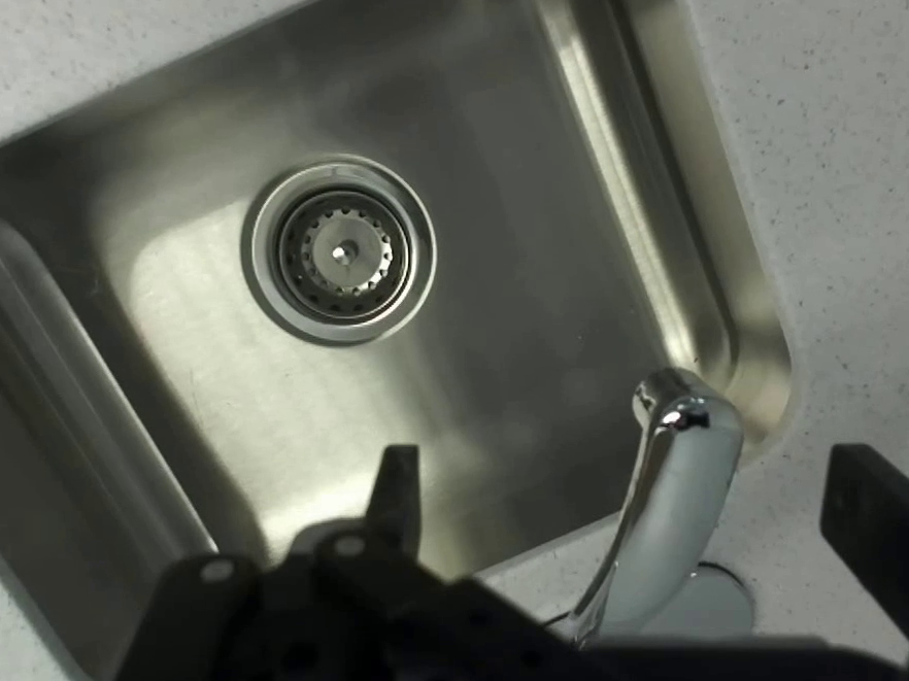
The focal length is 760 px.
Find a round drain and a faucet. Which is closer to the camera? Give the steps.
Round drain: at (339, 235), depth ~ 49.0 cm
Faucet: at (655, 593), depth ~ 26.5 cm
Comparison: 26.5 < 49.0
Closer to the camera: faucet
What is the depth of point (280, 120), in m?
0.458
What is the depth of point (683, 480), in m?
0.246
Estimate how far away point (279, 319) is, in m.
0.492
